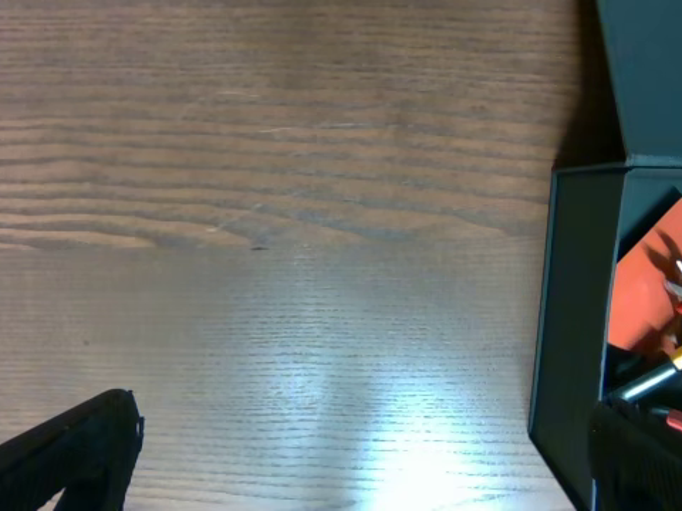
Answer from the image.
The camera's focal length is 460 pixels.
1. Compute the depth of the container in camera coordinates.
25.4 centimetres
2. Let me know the depth of the surface at x=431, y=328.
29.8 centimetres
3. What's the camera's distance to the surface at x=57, y=22?
28.0 centimetres
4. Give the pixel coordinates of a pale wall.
Not in this picture
